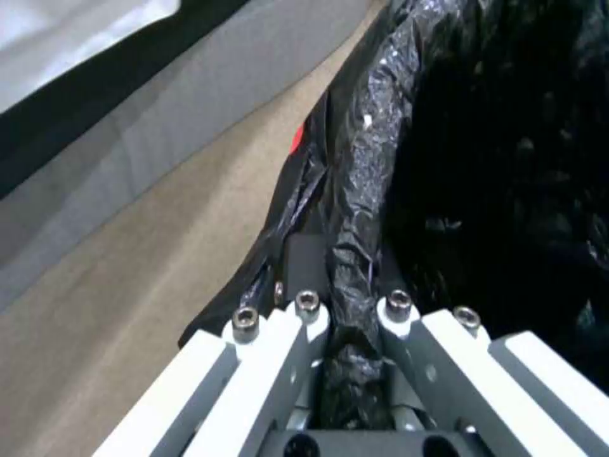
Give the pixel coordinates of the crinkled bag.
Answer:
[375, 158]

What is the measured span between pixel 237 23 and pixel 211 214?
0.835ft

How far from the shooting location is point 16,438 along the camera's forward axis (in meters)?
0.351

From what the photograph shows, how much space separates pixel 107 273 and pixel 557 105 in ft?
1.756

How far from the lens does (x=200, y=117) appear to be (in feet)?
1.866

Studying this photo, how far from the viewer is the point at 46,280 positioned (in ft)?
1.422

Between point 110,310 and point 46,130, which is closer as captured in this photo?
point 46,130

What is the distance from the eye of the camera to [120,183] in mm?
479

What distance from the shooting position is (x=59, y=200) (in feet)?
1.316

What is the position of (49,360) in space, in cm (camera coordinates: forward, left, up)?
(39.4, 32.8, -12.8)

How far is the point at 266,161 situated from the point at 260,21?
0.649 feet

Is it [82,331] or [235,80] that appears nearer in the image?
[82,331]

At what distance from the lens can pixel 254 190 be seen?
1.957 ft

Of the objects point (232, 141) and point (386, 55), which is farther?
point (232, 141)

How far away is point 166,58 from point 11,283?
0.298 metres

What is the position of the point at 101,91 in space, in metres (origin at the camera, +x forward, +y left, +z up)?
(0.339, 0.224, 0.113)

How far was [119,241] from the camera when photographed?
1.601 ft

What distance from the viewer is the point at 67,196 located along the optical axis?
40.8 centimetres
